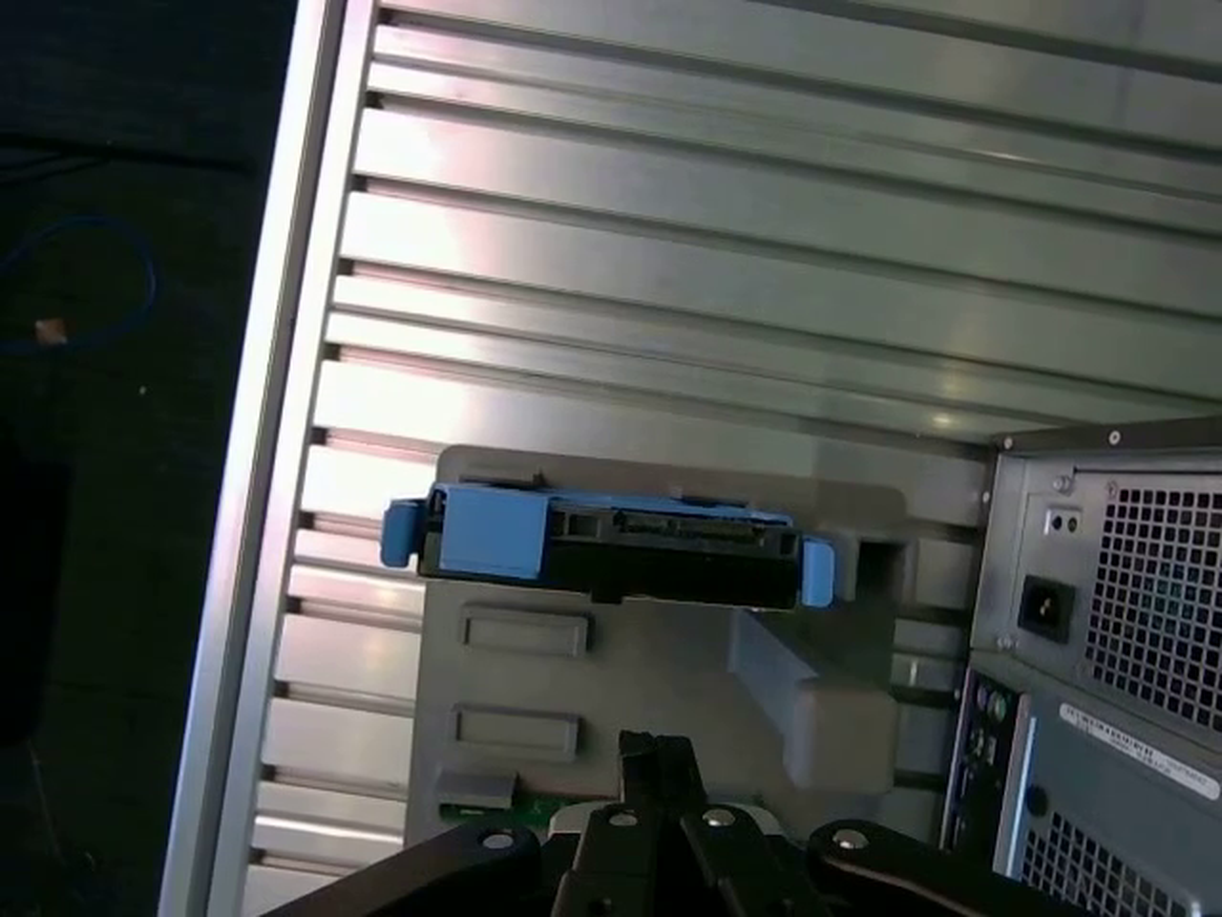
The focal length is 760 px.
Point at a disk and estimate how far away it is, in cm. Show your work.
Pixel: (611, 545)
Endpoints: (385, 524), (818, 567)
Apparent size = √((818 - 385)² + (567 - 524)²) = 435 px
Real size ≈ 11.0 cm
Depth = focal length · real size / apparent size = 760 · 11.0 / 435 = 19.2 cm
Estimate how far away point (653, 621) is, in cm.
34.5
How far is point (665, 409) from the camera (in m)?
0.354
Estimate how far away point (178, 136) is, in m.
1.168
